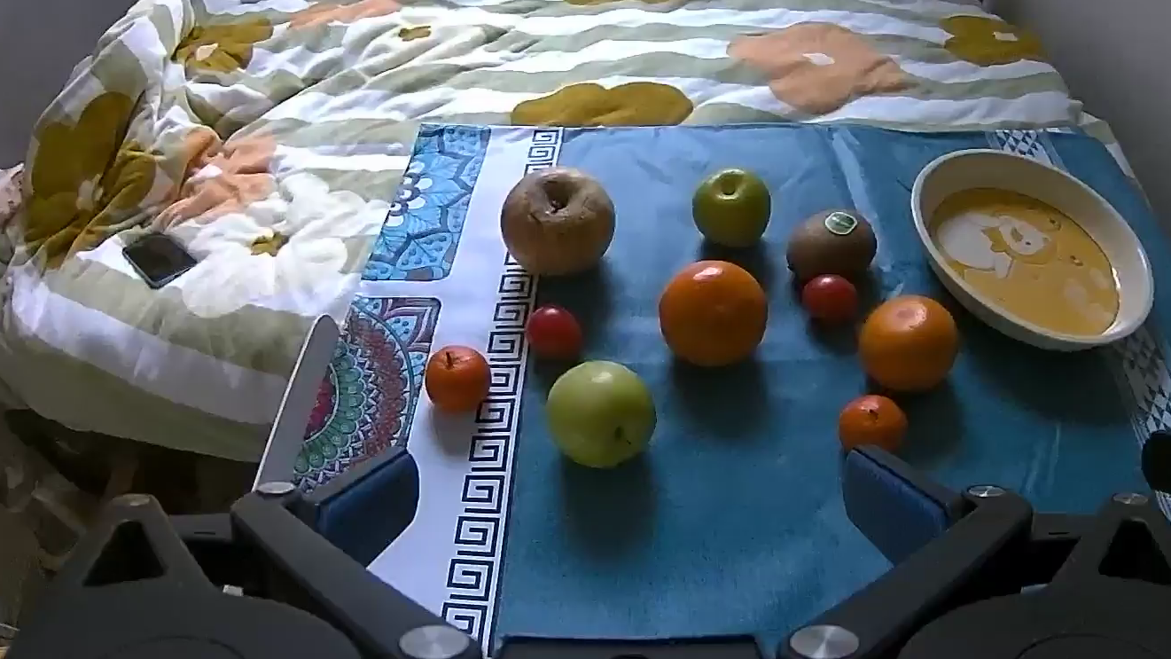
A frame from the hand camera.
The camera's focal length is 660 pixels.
If this picture were projected onto a translucent screen, which side would the phone be on for someone watching from behind it: left or right?
right
Counting pixel rows from the top of the image, which of the green apple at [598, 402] or the kiwi has the higher row index?
the green apple
Would sliding the green apple a little rightward in the image bring it nearer to the kiwi?
yes
Were both items moved onto the same ray from the camera without changing their distances, which would be the occluded one, the kiwi or the phone?
the phone
Which way would a fan aimed from the green apple at the phone push the air, right or left as seen by the camera?
left
If someone said the phone is nearer the camera than the green apple, would they be right or wrong?
wrong
